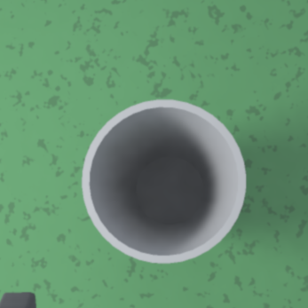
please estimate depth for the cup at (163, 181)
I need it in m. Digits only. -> 0.326
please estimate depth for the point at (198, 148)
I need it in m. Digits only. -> 0.277
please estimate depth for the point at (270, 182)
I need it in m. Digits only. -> 0.326
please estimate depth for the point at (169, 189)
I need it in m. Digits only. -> 0.325
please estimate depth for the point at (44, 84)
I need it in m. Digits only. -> 0.340
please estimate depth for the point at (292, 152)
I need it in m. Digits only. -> 0.327
